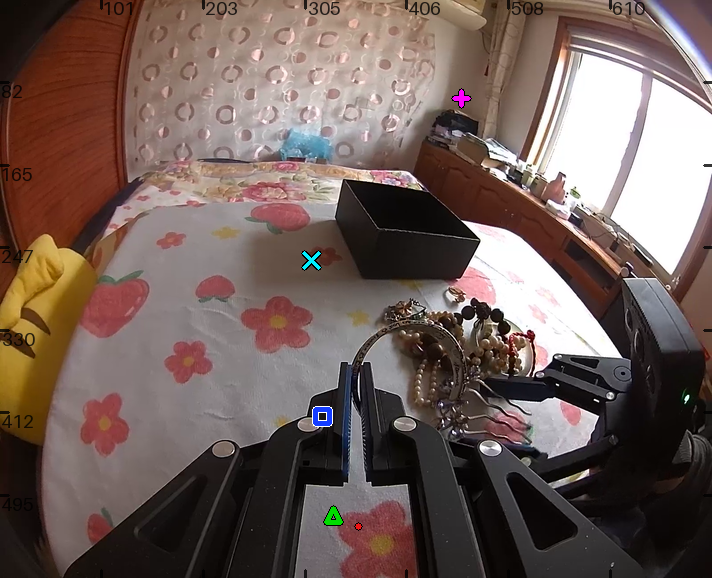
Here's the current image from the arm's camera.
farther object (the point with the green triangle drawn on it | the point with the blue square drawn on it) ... The point with the green triangle drawn on it
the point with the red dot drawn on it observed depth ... 111 millimetres
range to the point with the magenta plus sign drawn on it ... 1769 millimetres
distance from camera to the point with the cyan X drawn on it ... 272 millimetres
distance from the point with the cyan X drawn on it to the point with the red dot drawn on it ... 234 millimetres
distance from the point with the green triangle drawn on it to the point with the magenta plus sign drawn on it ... 2695 millimetres
